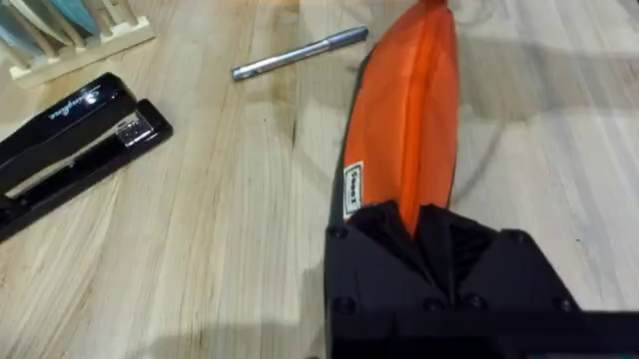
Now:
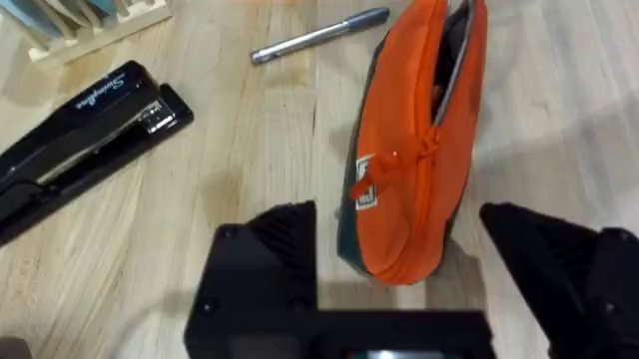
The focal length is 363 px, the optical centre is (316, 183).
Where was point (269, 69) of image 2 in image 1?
[249, 85]
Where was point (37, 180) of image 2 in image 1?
[7, 194]
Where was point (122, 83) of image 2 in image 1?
[97, 93]
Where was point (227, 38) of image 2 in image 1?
[209, 57]
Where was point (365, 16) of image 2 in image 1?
[345, 35]
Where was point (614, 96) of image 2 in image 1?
[591, 108]
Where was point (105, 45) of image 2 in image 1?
[87, 64]
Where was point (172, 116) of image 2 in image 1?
[150, 130]
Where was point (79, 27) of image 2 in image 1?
[62, 46]
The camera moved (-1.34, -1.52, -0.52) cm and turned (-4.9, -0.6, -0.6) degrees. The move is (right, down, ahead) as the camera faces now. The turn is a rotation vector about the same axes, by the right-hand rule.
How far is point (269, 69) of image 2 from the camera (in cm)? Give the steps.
In image 1: (249, 85)
Lens distortion: small
Without the rotation = (249, 85) rotated by (4.9, 0.6, 0.6) degrees = (252, 50)
Shift in y = 50 - 69 = -19 px
Pixels from centre = 50 - 183 = -133 px
Depth = (focal length * move down - pixels from centre * move ahead) / shift = (363 * (-1.52) - (-133) * (-0.52)) / (-19) = (-551.76 - 69.16) / (-19) = -620.92 / (-19) = 32.7 cm
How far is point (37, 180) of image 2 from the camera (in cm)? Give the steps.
In image 1: (7, 194)
Lens distortion: small
Without the rotation = (7, 194) rotated by (4.9, 0.6, 0.6) degrees = (13, 160)
Shift in x = 13 - 37 = -24 px
Pixels from centre = 13 - 316 = -303 px
Depth = (focal length * move right - pixels from centre * move ahead) / shift = (363 * (-1.34) - (-303) * (-0.52)) / (-24) = (-486.42 - 157.56) / (-24) = -643.98 / (-24) = 26.8 cm
